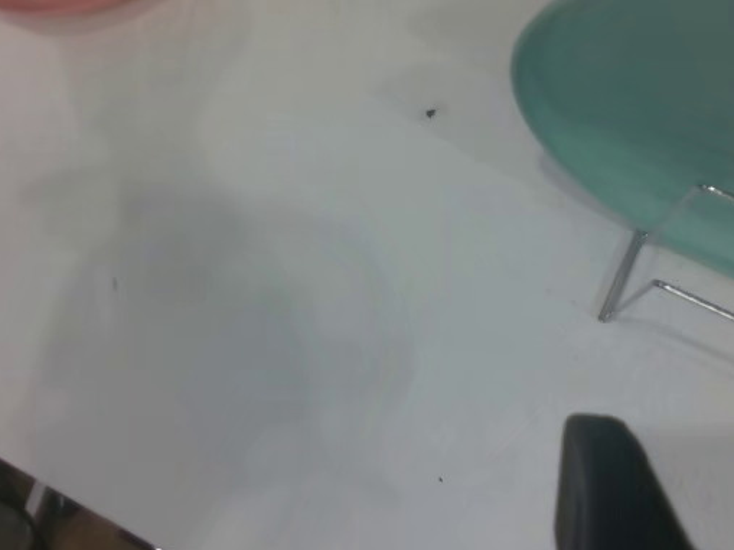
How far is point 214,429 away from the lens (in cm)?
41.8

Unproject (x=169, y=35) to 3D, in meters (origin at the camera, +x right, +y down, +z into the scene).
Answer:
(-0.106, -0.129, 0.469)

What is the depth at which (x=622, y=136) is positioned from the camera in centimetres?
33.6

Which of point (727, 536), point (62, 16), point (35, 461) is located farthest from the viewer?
point (62, 16)

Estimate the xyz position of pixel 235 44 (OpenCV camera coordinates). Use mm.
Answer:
(-69, -121, 459)

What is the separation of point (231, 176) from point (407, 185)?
9.2cm

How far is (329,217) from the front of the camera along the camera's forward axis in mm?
427

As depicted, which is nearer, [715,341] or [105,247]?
[715,341]

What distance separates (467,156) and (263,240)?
0.108 metres

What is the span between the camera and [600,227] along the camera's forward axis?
0.396 meters

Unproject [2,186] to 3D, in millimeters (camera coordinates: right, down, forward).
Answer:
(-198, -48, 475)

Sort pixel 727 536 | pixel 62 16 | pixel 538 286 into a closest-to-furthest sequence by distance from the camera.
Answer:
pixel 727 536
pixel 538 286
pixel 62 16

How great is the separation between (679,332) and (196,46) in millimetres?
280

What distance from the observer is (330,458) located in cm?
40.3

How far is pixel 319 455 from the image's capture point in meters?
0.404

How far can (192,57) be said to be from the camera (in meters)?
0.463

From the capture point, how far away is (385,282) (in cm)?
41.4

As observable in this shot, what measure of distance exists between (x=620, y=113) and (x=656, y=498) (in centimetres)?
24.2

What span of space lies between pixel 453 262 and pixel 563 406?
81 mm

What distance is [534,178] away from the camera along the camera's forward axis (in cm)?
40.7

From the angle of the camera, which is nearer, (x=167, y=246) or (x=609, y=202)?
(x=609, y=202)

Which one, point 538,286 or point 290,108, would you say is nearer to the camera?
point 538,286

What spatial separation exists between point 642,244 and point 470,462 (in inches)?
4.80
